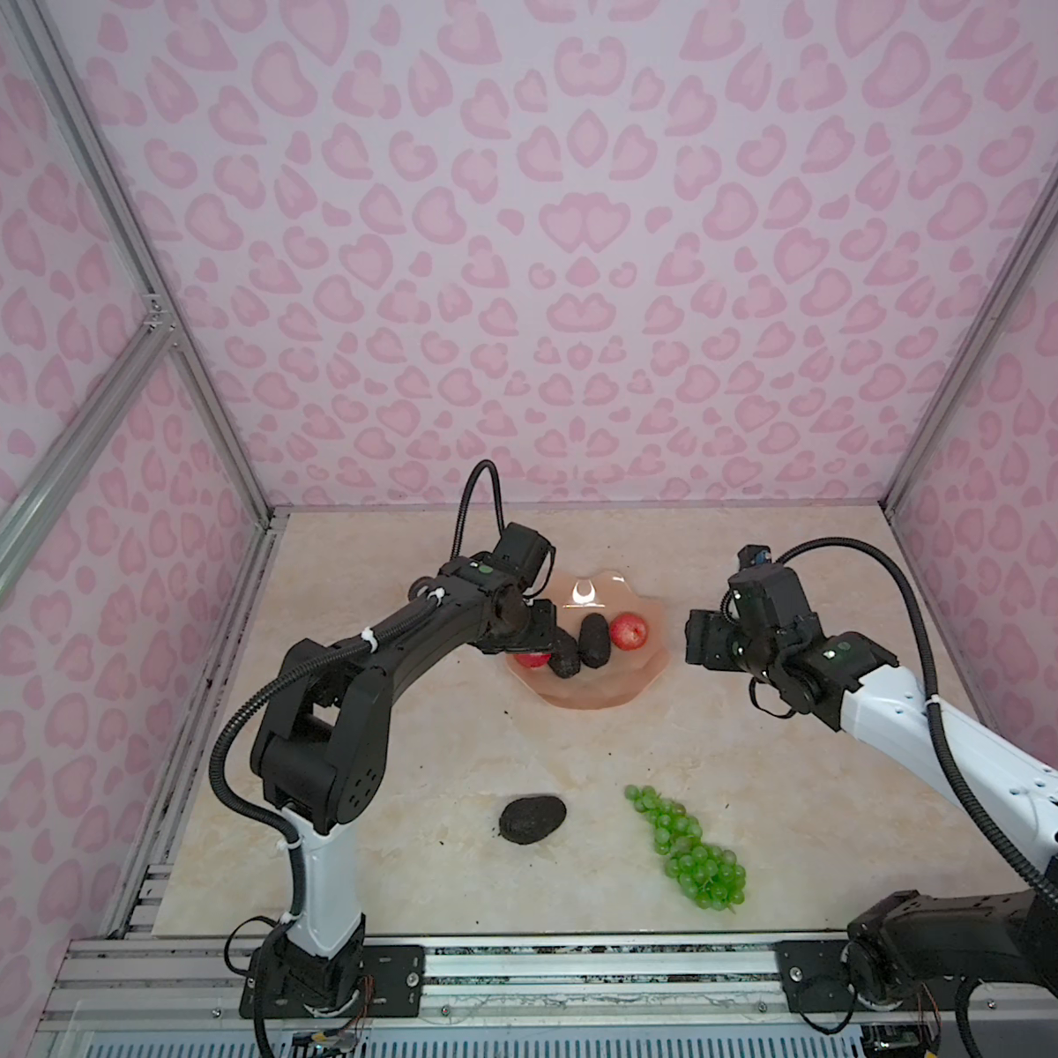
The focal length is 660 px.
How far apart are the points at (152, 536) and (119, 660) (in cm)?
18.6
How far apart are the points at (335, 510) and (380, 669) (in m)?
0.786
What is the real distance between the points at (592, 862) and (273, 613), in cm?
64.3
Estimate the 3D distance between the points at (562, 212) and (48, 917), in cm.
105.9
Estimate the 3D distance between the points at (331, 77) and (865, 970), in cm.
113.1
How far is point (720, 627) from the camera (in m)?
0.760
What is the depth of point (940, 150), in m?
0.823
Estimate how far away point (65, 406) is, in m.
0.788
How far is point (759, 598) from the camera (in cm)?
64.7
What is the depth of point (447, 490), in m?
1.243
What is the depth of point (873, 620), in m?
1.070
